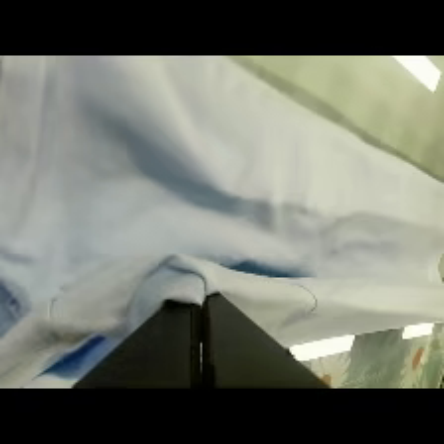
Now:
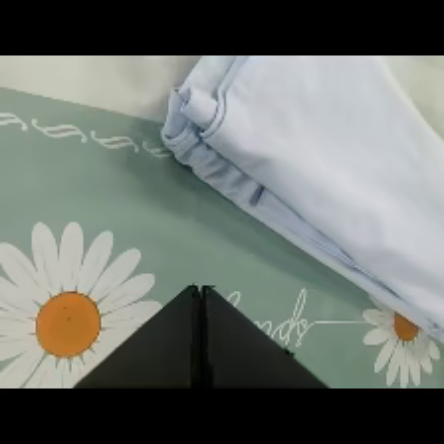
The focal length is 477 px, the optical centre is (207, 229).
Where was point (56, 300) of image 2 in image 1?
out of view
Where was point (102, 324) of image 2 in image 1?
out of view
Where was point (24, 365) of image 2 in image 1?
out of view
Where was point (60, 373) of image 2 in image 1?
out of view
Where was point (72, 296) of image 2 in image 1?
out of view
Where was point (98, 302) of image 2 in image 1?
out of view
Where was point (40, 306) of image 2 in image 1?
out of view
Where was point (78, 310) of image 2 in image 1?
out of view
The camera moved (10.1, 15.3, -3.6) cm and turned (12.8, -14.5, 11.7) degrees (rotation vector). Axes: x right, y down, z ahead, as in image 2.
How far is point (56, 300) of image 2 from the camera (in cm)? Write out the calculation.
In image 1: out of view, so can't triangulate
Depth: about 27.6 cm
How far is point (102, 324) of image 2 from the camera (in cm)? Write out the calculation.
In image 1: out of view, so can't triangulate
Depth: about 28.9 cm
